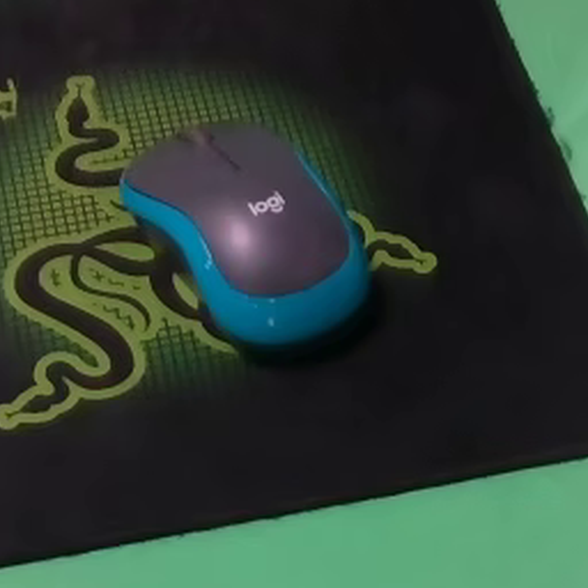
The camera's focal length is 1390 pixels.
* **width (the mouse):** 51mm.
